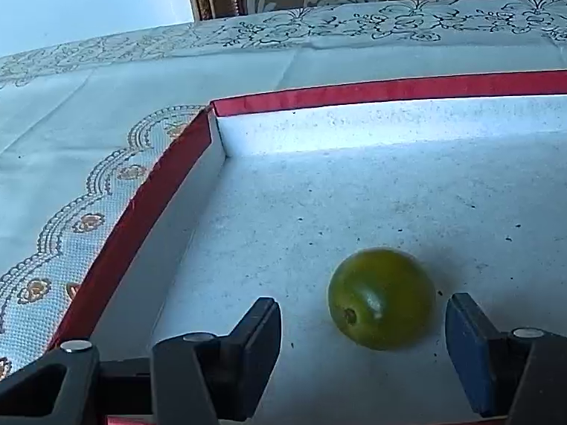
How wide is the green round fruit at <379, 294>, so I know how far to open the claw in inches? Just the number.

1.3

